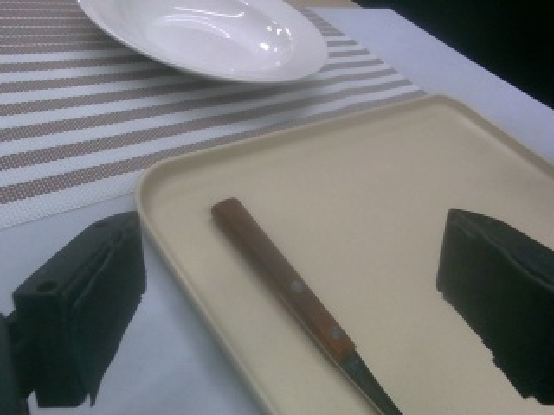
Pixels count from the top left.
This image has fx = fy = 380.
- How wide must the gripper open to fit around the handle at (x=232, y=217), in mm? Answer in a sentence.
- The physical width of the handle at (x=232, y=217) comes out to 15 millimeters.
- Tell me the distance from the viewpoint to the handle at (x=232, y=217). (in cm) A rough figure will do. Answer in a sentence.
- The handle at (x=232, y=217) lies at roughly 20 centimeters from the camera.
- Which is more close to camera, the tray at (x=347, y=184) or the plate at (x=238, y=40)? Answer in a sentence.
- Comparing how far the tray at (x=347, y=184) and the plate at (x=238, y=40) are from the camera, the nearer is the tray.
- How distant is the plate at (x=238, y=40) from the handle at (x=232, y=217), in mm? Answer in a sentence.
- The actual distance between the handle at (x=232, y=217) and the plate at (x=238, y=40) is close to 232 millimeters.
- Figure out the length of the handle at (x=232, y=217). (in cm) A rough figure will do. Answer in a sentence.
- The true length of the handle at (x=232, y=217), not its pixel size, is 10 centimeters.
